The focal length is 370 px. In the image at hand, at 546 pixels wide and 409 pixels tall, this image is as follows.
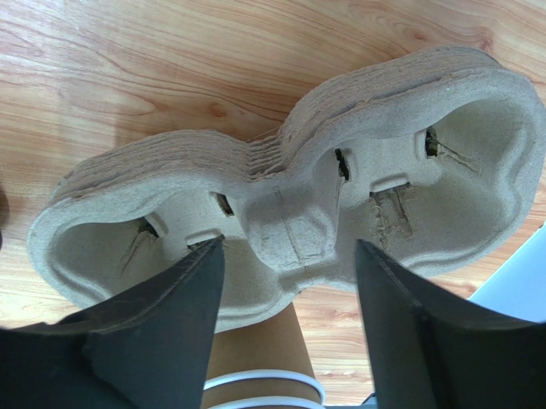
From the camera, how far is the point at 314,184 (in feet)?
0.463

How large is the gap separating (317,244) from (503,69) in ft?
0.306

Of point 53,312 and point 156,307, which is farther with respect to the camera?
point 53,312

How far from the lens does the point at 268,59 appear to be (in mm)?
176

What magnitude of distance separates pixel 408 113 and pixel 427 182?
75 millimetres

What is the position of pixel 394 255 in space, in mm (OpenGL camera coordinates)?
(61, -26, -181)

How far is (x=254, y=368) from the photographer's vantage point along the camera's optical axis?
0.194 metres

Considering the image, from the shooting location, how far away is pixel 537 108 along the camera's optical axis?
124 mm

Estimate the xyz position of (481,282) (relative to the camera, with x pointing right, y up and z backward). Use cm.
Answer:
(18.8, -7.0, -32.0)

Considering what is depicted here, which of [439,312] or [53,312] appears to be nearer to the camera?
[439,312]

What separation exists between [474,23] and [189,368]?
193mm

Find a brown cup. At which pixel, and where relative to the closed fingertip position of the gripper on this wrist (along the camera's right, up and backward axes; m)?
[259,358], offset (-0.014, -0.067, -0.050)

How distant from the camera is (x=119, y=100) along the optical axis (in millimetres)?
183

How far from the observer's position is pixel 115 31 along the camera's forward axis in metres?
0.162

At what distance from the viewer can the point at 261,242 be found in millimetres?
154

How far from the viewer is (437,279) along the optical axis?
0.310 m

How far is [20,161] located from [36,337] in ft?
0.625

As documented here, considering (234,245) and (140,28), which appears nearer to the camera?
(140,28)
